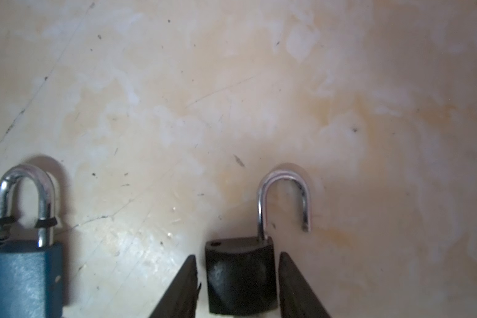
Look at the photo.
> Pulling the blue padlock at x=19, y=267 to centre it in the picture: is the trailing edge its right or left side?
Left.
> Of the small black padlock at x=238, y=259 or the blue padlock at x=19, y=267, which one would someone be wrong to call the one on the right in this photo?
The blue padlock.
